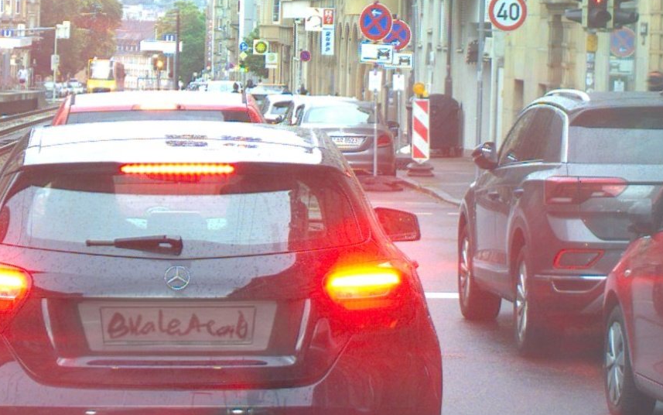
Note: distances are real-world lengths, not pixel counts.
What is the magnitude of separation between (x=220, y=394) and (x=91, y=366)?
0.42m

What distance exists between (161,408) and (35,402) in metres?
0.40

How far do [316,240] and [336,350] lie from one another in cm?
35

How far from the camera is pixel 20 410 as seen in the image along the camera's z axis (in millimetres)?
8443

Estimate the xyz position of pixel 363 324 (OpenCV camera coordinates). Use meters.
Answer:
(0.10, 0.37, 8.41)

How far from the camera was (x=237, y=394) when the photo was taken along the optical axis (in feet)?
27.6

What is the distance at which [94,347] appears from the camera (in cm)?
838

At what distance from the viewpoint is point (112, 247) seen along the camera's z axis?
28.0ft

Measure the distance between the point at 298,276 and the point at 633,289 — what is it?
443cm

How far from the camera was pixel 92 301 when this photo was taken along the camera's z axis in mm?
8378

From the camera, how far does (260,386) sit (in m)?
8.41

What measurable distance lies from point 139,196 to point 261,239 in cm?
42

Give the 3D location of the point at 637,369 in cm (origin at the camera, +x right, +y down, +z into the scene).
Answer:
(144, 76, 1261)

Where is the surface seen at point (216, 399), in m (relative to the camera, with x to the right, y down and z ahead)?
(-0.37, 0.60, 8.42)

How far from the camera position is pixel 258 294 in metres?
8.42

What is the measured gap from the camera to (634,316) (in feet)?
41.9

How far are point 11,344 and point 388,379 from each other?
1207 mm

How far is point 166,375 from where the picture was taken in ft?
27.6
